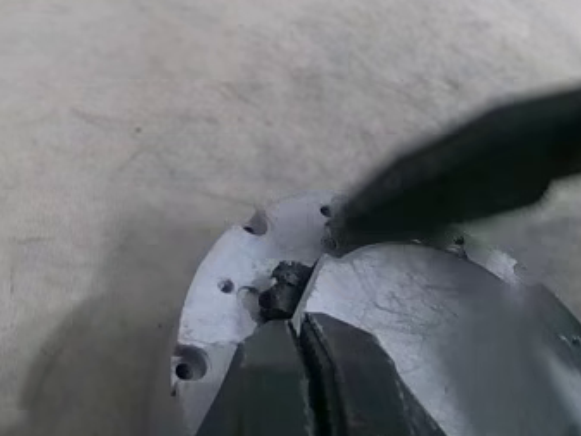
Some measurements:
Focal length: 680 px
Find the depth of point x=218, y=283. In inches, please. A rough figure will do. 4 inches.
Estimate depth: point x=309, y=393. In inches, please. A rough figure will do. 3 inches.
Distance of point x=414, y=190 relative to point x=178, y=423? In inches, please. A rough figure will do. 2 inches.
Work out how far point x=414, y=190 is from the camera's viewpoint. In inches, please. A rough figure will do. 4 inches.
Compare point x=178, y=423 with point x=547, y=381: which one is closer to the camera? Point x=178, y=423.
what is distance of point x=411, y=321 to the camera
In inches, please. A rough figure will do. 5 inches.
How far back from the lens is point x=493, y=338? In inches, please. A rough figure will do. 5 inches.
